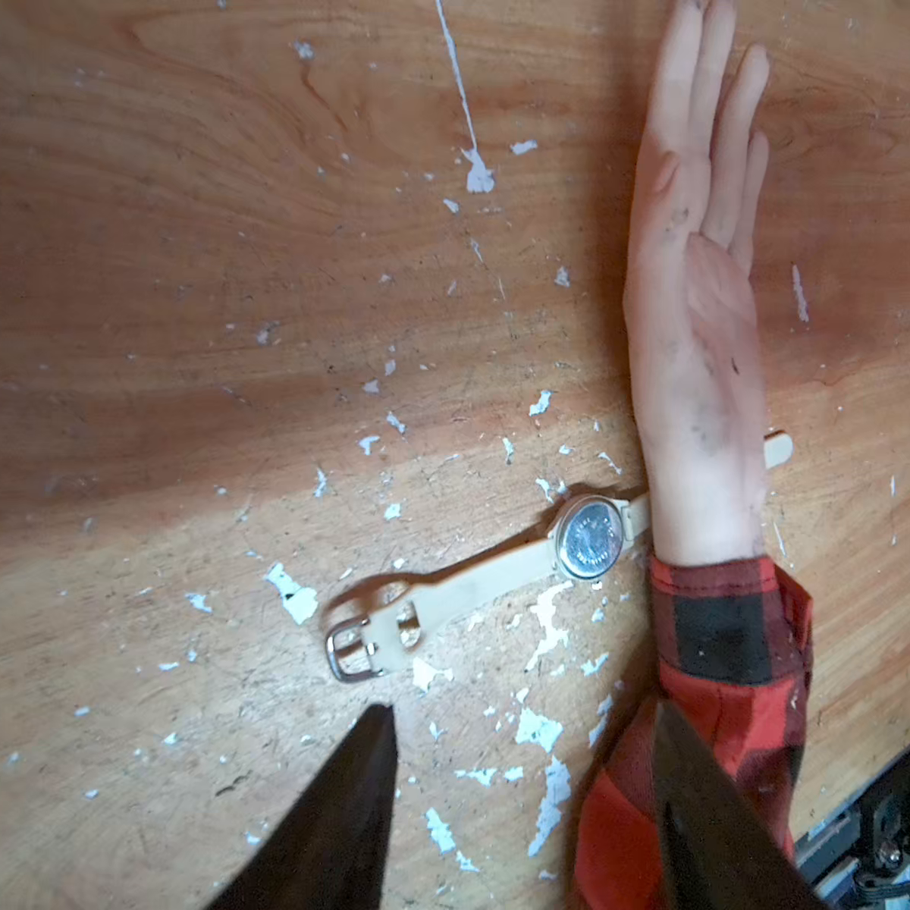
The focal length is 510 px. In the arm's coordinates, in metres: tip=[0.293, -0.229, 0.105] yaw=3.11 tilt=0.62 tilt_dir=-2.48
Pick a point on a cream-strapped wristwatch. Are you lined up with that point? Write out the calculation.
Cream-strapped wristwatch: pixel (599, 522)
Where the gripper would land if it went straight down: (395, 578)
Gap right in the picture ~ 0.079 m
Gap up in the picture ~ 0.010 m
Picture right, in the arm's axes = (cos(yaw), sin(yaw)) = (cos(3.11), sin(3.11)) = (-1.000, 0.032)
Picture up, in the arm's axes = (-sin(yaw), cos(yaw)) = (-0.032, -1.000)
Move = gap right * picture right + gap up * picture up = 0.079 * (-1.000, 0.032) + 0.010 * (-0.032, -1.000) = (-0.079, -0.007) m
New position = tip + move = (0.293, -0.229) + (-0.079, -0.007) = (0.214, -0.236) m
Length of the move = sqrt((-0.079)**2 + (-0.007)**2) = 0.079 m
Lined up (within 0.02 m)? 0.079 >= 0.02, so no
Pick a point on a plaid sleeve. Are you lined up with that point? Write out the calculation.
Plaid sleeve: pixel (731, 614)
Where the gripper would land if it went straight down: (395, 578)
Gap right in the picture ~ 0.116 m
Gap up in the picture ~ -0.019 m
Picture right, in the arm's axes = (cos(yaw), sin(yaw)) = (cos(3.11), sin(3.11)) = (-1.000, 0.032)
Picture up, in the arm's axes = (-sin(yaw), cos(yaw)) = (-0.032, -1.000)
Move = gap right * picture right + gap up * picture up = 0.116 * (-1.000, 0.032) + (-0.019) * (-0.032, -1.000) = (-0.115, 0.023) m
New position = tip + move = (0.293, -0.229) + (-0.115, 0.023) = (0.178, -0.206) m
Length of the move = sqrt((-0.115)**2 + 0.023**2) = 0.117 m
Lined up (within 0.02 m)? 0.117 >= 0.02, so no
